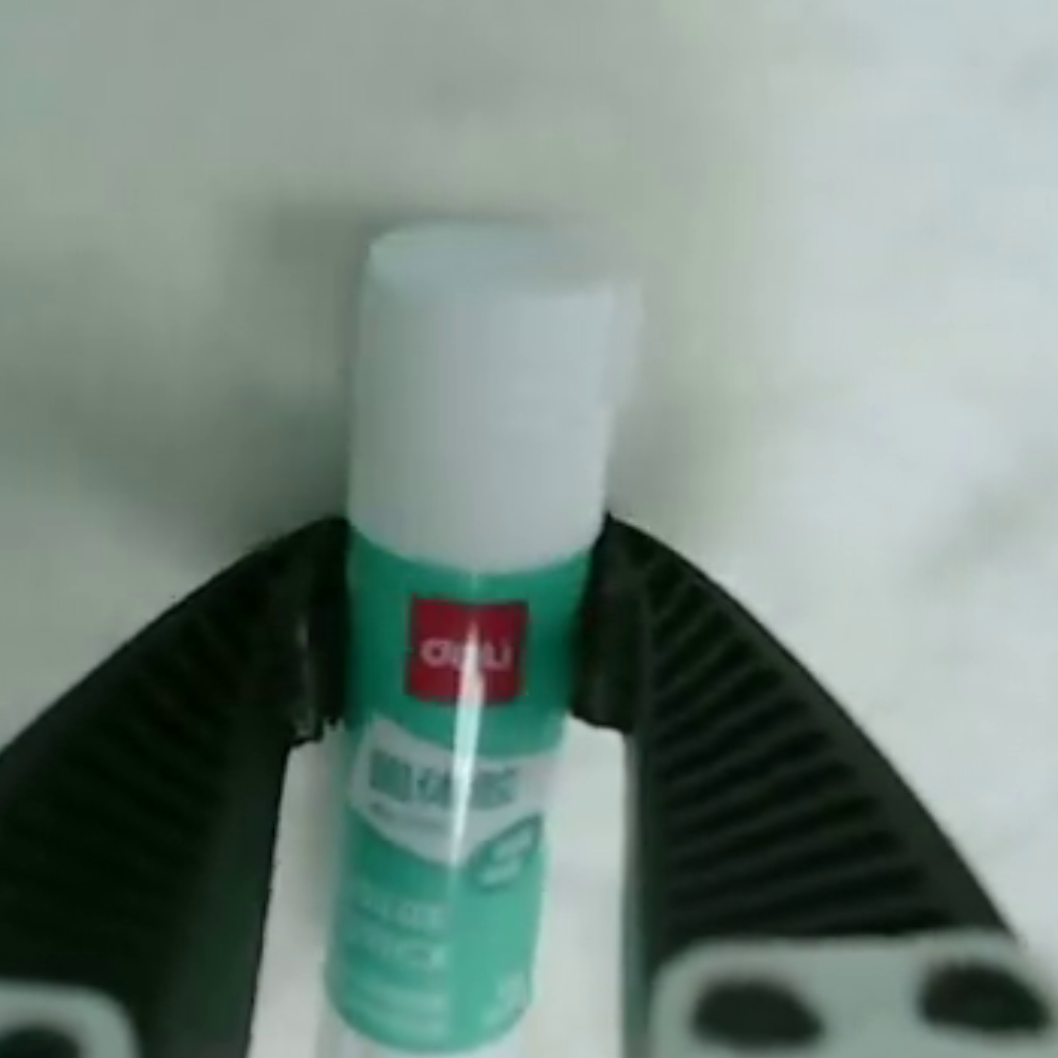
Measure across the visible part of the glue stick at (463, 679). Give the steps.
True size ≈ 2.1 cm
Opposite edges: (348, 670), (571, 688)
Size in the image = √((571 − 348)² + (688 − 670)²) = 224 px
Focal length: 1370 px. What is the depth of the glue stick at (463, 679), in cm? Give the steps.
Distance = focal length × true size / size in the image = 1370 × 2.1 / 224 = 12.8 cm
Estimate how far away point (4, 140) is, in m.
0.12
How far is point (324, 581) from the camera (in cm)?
12.9
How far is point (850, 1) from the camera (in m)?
0.12
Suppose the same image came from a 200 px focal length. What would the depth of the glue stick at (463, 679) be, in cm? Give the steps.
Distance = focal length × true size / size in the image = 200 × 2.1 / 224 = 1.9 cm
